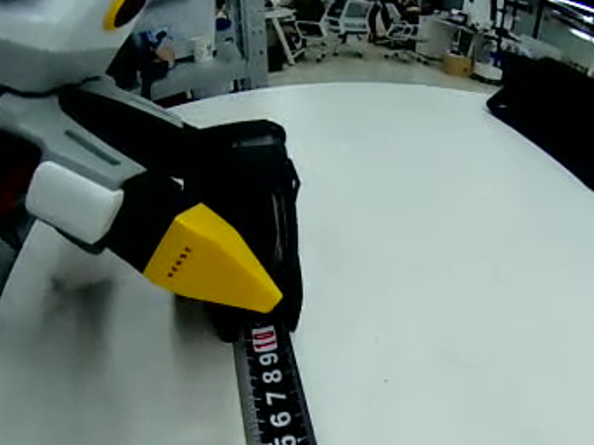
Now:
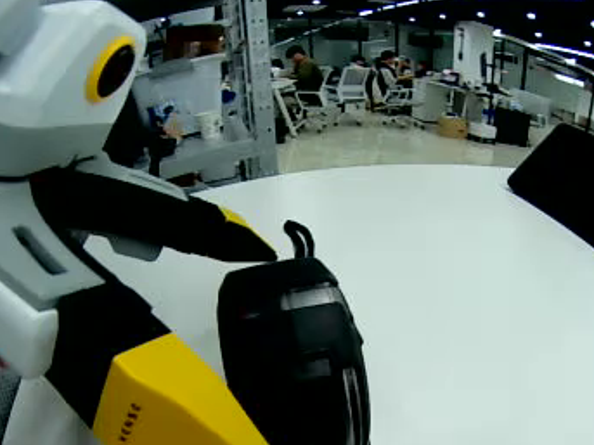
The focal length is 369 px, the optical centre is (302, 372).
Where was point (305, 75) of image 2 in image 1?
[305, 5]
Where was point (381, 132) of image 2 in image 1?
[382, 64]
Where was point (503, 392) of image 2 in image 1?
[449, 257]
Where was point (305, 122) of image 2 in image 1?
[304, 50]
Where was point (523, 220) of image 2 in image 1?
[498, 137]
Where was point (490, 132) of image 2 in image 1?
[496, 74]
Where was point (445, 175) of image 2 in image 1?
[428, 95]
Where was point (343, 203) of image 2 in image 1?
[322, 110]
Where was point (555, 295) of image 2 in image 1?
[516, 195]
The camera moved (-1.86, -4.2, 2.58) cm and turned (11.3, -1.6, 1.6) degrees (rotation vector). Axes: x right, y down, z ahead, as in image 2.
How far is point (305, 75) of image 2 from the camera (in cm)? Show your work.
Match in image 1: (305, 5)
Lens distortion: too large to triangulate
Depth: about 329.9 cm
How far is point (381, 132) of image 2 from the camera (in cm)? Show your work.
Match in image 1: (382, 64)
Lens distortion: too large to triangulate
Depth: about 357.5 cm
